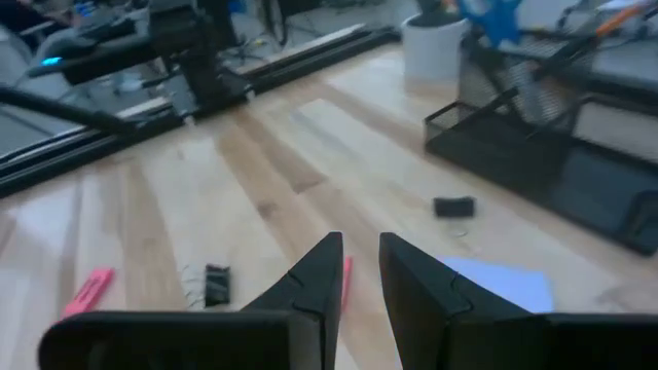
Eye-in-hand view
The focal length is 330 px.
Could you estimate how far the point at column 400, row 317 is from the camera?
[A] 13.4 centimeters
[B] 8.5 centimeters
[B]
Work out which of the point at column 600, row 107 and the point at column 404, row 107 is closer to the camera.
[A] the point at column 600, row 107
[B] the point at column 404, row 107
[A]
what depth is the point at column 314, row 269 at
[A] 11.2 centimeters
[B] 7.7 centimeters
[B]
